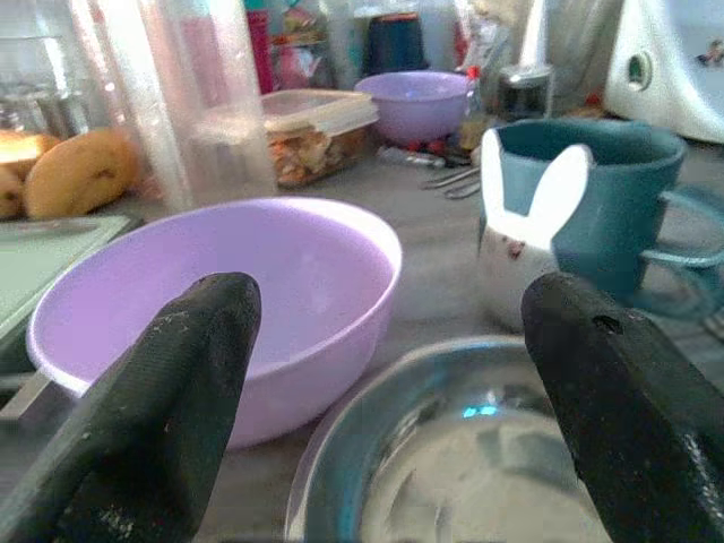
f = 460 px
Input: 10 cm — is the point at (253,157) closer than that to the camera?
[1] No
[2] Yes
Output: 1
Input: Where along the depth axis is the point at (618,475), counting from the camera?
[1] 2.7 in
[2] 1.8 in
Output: 1
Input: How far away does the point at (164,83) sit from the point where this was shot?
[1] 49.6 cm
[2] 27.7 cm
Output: 2
